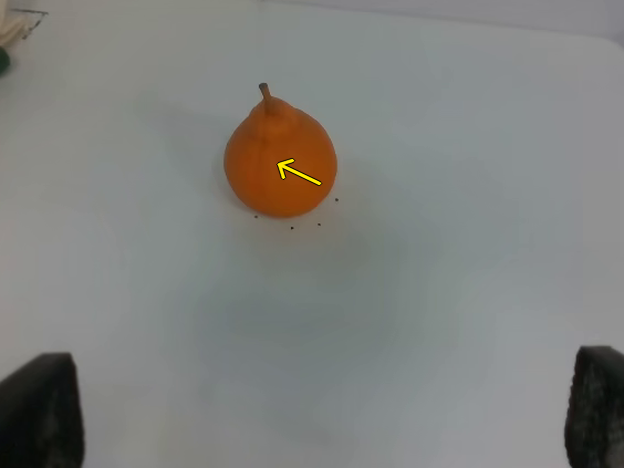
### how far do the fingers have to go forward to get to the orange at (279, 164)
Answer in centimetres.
33.7

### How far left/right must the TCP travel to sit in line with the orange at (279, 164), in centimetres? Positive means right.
-0.8

